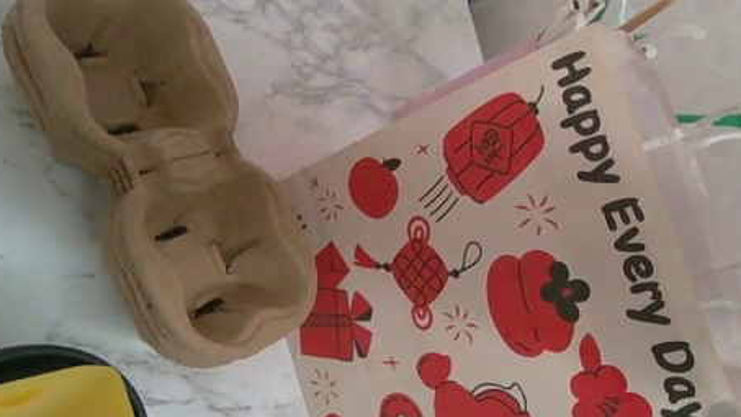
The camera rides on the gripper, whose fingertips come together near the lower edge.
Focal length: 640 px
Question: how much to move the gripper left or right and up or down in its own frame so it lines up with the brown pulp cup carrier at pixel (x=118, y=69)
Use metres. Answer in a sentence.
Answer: The alignment correction needed for the brown pulp cup carrier at pixel (x=118, y=69) in the tool frame is 0.194 m to the left and 0.039 m down.

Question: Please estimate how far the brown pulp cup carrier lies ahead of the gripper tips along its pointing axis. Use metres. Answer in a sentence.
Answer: For the fingertips to be even with the brown pulp cup carrier, the arm must advance 0.284 m.

